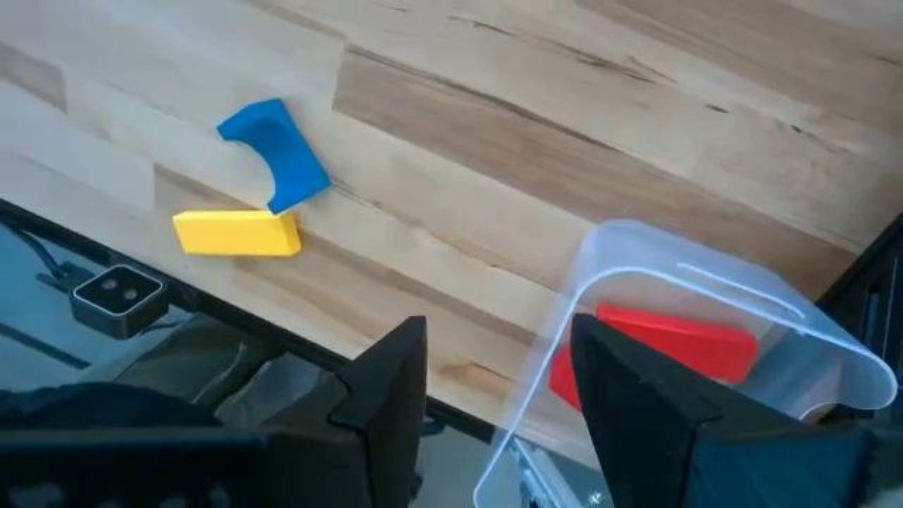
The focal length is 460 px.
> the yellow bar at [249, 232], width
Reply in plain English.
The width across the yellow bar at [249, 232] works out to 32 millimeters.
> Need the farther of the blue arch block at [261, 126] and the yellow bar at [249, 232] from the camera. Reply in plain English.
Seen from the camera, of the blue arch block at [261, 126] and the yellow bar at [249, 232] the further one is the yellow bar.
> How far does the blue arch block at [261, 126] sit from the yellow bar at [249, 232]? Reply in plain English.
The distance from the yellow bar at [249, 232] to the blue arch block at [261, 126] is 80 millimeters.
